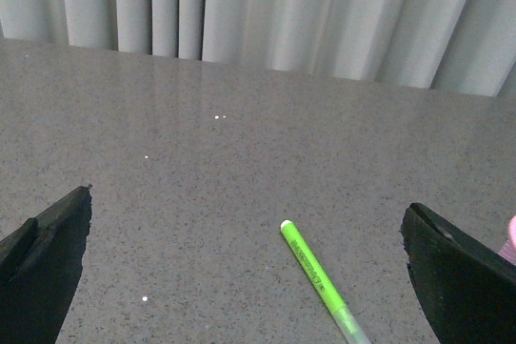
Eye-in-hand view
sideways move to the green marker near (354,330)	right 105 mm
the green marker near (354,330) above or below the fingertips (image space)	below
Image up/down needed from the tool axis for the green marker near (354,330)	down
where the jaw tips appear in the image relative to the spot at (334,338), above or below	above
